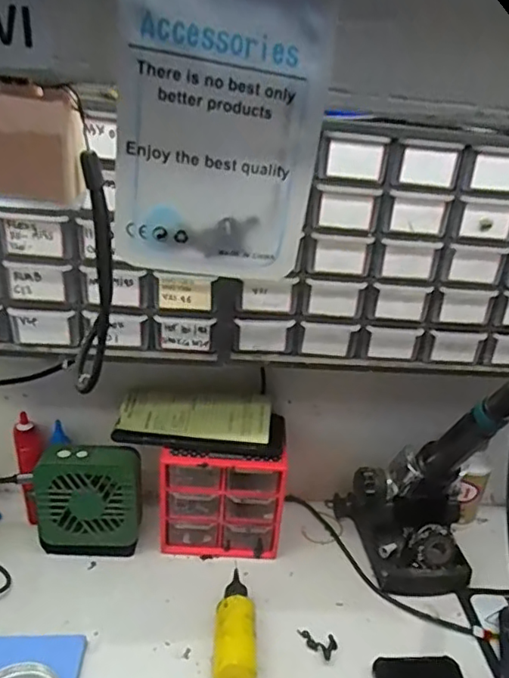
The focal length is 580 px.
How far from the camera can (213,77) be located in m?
0.240

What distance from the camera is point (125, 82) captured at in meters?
0.236

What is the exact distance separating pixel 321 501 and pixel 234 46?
1.835 ft

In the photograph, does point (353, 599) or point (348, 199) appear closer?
point (348, 199)

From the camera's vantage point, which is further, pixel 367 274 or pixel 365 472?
pixel 365 472

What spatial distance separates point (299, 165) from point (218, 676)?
395 mm

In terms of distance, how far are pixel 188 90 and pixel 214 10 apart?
2.8 centimetres

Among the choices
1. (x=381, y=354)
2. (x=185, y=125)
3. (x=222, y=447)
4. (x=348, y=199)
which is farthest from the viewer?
(x=222, y=447)

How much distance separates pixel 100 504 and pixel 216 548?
13.0cm

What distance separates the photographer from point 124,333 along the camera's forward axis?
48.5cm

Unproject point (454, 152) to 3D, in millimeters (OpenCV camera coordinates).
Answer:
(150, -137, 448)

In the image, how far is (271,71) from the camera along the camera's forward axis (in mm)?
242

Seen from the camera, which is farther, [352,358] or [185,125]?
[352,358]

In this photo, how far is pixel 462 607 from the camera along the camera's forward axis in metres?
0.549

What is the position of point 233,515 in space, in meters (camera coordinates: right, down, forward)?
(-0.022, 0.189, 0.602)

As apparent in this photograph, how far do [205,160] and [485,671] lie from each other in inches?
19.01

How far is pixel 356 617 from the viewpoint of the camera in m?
0.533

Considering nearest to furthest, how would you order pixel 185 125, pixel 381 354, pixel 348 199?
1. pixel 185 125
2. pixel 348 199
3. pixel 381 354

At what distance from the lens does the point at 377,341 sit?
50.0 cm

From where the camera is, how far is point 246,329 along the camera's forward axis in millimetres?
489

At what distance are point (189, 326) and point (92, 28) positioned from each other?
0.866 ft

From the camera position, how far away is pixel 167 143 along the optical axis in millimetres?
247

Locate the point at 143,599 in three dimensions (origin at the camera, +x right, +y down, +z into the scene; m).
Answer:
(-0.108, 0.253, 0.542)
